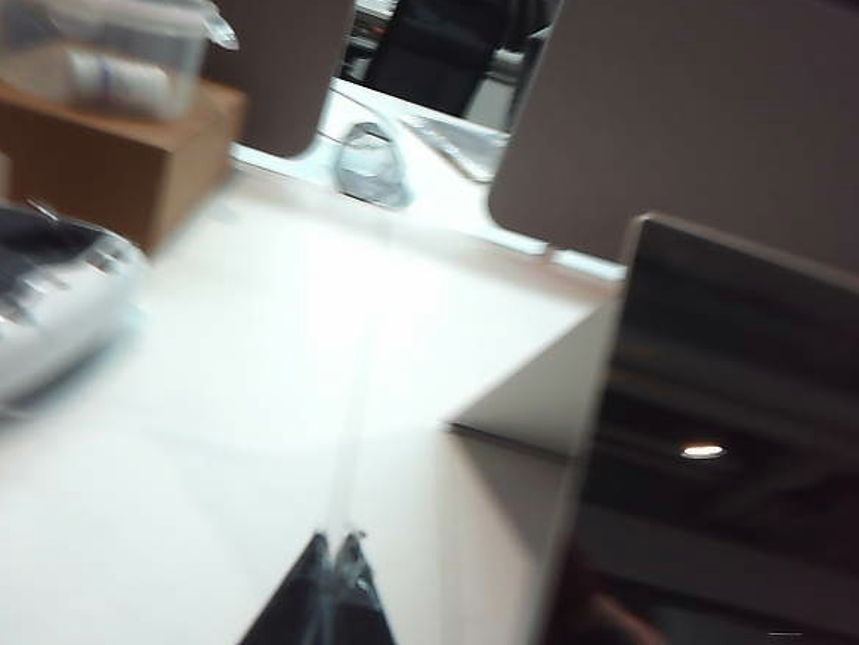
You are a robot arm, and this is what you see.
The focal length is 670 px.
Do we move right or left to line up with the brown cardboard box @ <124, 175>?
left
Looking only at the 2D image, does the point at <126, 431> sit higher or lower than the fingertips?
higher
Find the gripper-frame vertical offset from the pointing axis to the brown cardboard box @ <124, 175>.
down 46 mm
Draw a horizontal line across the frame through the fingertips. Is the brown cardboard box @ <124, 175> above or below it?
above
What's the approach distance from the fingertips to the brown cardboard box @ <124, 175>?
358 mm
